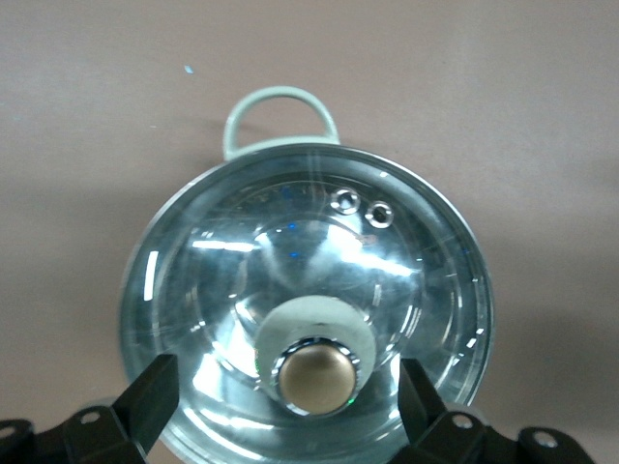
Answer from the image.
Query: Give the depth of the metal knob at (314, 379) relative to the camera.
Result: 185 millimeters.
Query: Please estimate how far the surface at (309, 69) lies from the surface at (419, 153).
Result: 127 millimeters.
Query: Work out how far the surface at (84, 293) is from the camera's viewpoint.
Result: 361 millimeters.
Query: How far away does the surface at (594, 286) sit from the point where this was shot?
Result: 386 millimeters.
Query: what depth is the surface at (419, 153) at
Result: 355 millimeters.
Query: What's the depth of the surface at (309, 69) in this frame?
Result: 338 millimeters.
